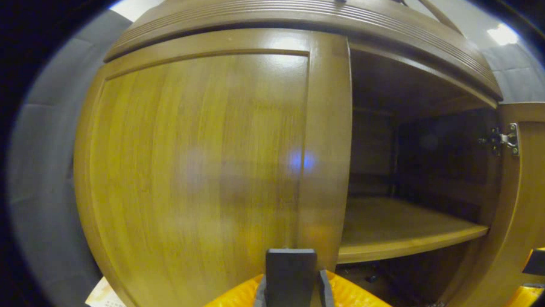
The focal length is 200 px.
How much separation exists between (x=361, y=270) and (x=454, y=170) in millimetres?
460

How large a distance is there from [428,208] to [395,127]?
311mm

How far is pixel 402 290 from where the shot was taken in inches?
11.61

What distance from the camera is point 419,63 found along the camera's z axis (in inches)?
6.13

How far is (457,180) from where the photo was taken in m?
0.235

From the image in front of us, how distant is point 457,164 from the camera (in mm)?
244

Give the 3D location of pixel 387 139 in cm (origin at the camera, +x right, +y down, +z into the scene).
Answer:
(34.5, -6.1, 51.4)

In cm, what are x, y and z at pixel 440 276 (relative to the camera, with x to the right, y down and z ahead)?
(34.6, 27.1, 19.8)

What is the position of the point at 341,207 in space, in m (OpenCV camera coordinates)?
(0.049, 0.043, 0.126)

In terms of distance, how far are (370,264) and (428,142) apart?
0.487 metres

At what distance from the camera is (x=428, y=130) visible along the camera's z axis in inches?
13.96

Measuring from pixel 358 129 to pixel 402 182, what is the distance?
21.5cm

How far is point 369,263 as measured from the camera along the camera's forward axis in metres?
0.493

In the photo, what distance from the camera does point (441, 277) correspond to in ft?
0.635

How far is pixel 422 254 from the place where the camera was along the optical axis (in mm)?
290

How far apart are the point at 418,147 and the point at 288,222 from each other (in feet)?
1.494

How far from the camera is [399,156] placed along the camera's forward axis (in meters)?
0.487
